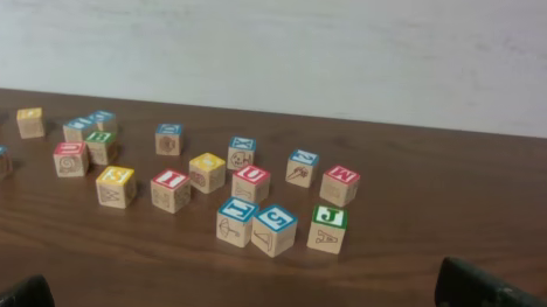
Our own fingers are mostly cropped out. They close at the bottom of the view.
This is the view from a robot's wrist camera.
Could you estimate how far the red-edged block at pixel column 251, row 178 is from the camera? (Unit: centimetres) Roughly is fine. Spell it out. thirty-nine centimetres
Is the gripper more to the left than the red-edged block at pixel column 251, row 178 is? Yes or no? yes
